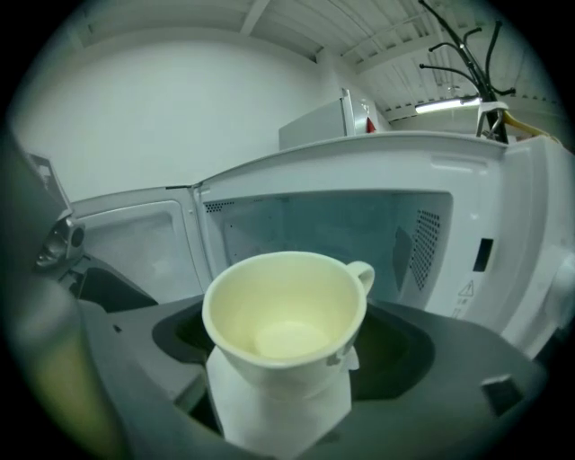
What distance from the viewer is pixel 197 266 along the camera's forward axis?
203 mm

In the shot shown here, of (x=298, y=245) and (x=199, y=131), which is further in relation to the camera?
(x=199, y=131)

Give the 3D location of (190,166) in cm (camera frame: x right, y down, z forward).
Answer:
(-56.2, -35.8, 64.1)

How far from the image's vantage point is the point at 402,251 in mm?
154

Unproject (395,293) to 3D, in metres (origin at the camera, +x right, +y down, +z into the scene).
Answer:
(0.147, 0.088, 0.145)

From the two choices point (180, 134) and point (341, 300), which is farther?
point (180, 134)

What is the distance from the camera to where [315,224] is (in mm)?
380

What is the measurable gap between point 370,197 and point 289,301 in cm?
29.5

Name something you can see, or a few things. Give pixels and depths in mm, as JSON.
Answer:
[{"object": "cream cup", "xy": [286, 314], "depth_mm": 96}]

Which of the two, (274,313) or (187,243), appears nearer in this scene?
(274,313)

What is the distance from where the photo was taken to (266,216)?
1.161 ft

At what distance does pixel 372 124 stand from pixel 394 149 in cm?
90.6

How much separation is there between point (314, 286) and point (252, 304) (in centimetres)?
4.6

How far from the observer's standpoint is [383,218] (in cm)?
27.4

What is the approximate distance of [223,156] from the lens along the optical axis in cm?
73.7

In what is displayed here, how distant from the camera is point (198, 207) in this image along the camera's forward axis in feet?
0.644

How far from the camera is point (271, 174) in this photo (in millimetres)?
110

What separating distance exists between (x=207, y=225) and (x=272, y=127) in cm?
101.3
